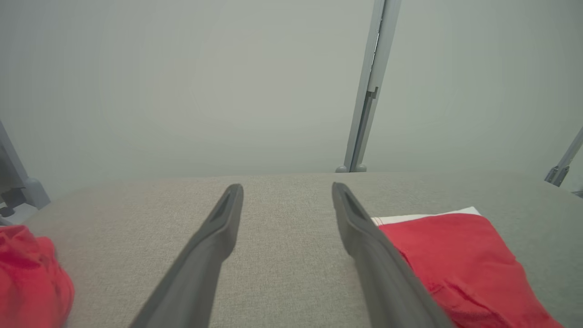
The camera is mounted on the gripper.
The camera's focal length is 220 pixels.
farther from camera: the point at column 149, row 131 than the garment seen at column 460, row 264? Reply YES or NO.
YES

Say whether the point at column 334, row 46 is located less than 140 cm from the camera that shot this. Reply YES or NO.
YES

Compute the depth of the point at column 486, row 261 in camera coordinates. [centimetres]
20.0 cm

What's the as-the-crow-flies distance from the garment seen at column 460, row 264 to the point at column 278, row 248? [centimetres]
18.1 cm

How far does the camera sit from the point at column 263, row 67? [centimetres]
58.8 cm

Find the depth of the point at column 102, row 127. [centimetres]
58.9 cm

